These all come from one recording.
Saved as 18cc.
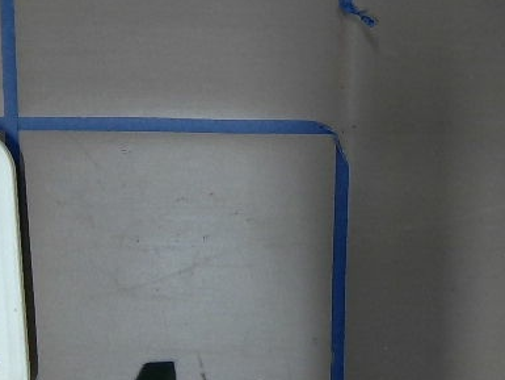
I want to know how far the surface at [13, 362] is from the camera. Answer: 19.3in
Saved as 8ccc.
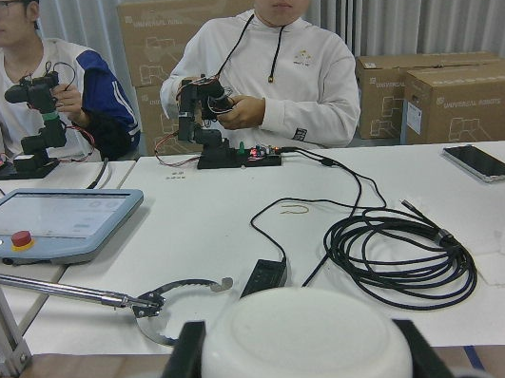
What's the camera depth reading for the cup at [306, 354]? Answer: 4.5in
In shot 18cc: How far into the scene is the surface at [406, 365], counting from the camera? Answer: 18.4in
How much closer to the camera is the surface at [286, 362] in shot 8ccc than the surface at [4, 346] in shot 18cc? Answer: 14.9in
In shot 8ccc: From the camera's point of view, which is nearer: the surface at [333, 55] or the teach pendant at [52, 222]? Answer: The teach pendant at [52, 222]
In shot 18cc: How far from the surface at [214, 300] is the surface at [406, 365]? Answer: 6.1in
